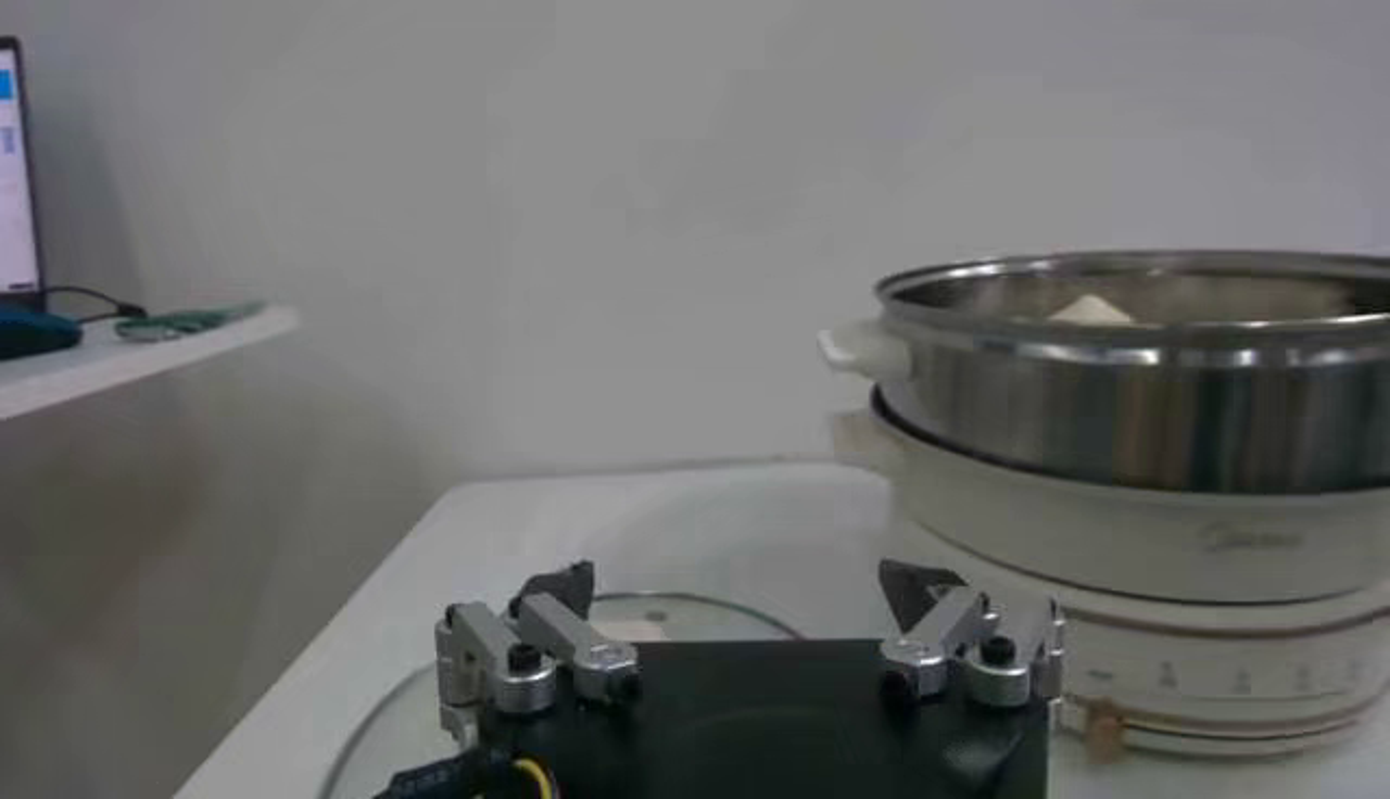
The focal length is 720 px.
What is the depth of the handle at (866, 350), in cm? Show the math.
Physical size ~ 4.6 cm
Edge pixels: (823, 355), (907, 347)
Apparent size = sqrt((907 - 823)**2 + (355 - 347)**2) = 84 px
Distance = focal length * physical size / apparent size = 720 * 4.6 / 84 = 39.4 cm
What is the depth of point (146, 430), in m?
0.777
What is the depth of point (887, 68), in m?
0.660
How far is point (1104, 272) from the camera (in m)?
0.524
